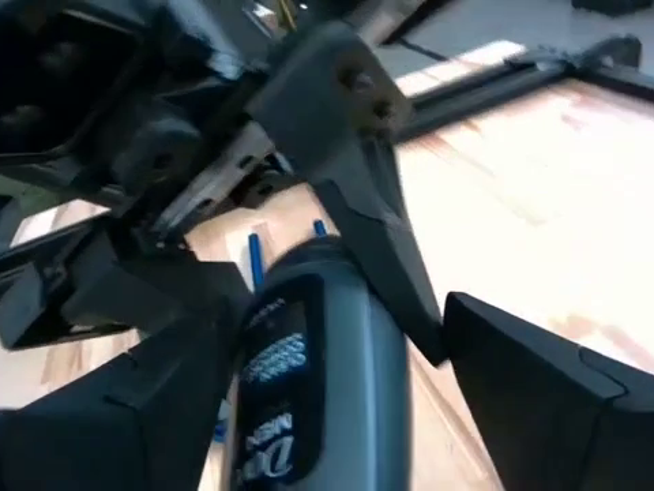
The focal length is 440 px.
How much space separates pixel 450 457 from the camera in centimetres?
24.0

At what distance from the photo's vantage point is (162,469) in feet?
0.213

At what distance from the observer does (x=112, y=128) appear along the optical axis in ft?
0.377

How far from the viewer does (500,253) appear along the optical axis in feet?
1.135

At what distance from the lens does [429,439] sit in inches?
9.80

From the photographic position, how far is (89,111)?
11.3 cm

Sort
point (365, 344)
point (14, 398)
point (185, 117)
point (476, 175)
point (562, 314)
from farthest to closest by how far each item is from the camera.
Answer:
point (476, 175), point (14, 398), point (562, 314), point (185, 117), point (365, 344)

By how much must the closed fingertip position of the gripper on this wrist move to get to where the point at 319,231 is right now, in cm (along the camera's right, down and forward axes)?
(-1.3, -3.1, 29.9)

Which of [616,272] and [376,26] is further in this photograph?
[616,272]

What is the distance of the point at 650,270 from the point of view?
0.303 m

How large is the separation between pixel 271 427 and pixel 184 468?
1.6 centimetres

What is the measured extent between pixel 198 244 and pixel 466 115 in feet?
1.108

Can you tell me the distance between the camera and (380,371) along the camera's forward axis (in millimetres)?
83

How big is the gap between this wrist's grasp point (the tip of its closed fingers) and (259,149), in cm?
5.6

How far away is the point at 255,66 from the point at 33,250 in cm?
49.1

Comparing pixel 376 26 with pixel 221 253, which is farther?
pixel 221 253

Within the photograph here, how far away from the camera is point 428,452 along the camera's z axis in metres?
0.244

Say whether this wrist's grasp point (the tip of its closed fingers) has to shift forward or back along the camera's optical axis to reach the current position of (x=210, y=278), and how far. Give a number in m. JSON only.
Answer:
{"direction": "forward", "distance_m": 0.038}

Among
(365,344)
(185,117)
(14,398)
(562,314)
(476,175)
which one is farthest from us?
(476,175)

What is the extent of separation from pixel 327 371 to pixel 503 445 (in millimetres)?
36

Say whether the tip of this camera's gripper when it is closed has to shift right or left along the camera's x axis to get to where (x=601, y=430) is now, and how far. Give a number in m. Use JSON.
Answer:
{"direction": "right", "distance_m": 0.032}

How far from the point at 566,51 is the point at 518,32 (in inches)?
112.04

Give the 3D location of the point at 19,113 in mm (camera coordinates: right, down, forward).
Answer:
(-70, -30, 97)

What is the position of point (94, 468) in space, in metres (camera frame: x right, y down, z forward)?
(-0.026, 0.025, 0.047)

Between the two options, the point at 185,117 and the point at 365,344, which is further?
the point at 185,117

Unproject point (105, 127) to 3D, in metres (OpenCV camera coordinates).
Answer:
(-0.060, -0.032, 0.116)

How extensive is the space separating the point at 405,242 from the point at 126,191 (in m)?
0.079
